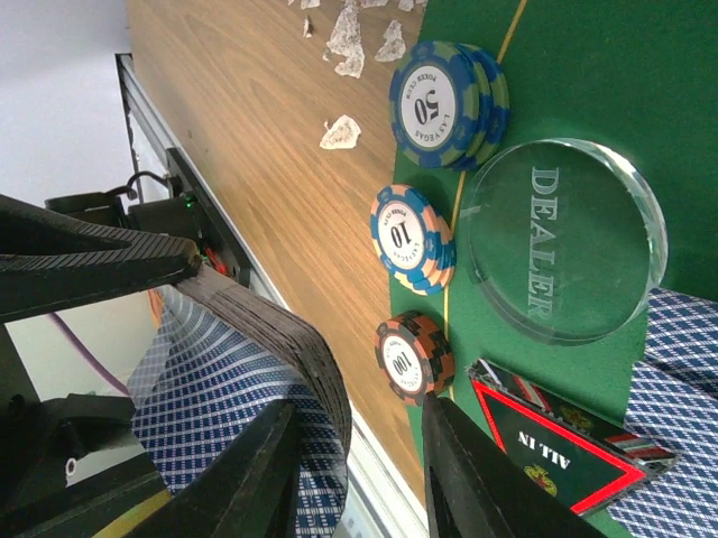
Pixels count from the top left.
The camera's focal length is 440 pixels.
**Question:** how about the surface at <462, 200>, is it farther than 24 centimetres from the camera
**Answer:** No.

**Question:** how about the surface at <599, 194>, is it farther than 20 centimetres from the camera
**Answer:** No.

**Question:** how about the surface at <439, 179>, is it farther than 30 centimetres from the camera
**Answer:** No.

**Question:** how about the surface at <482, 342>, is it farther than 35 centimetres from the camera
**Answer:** No.

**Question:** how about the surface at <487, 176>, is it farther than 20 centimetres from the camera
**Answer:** No.

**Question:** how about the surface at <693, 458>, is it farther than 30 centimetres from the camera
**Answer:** No.

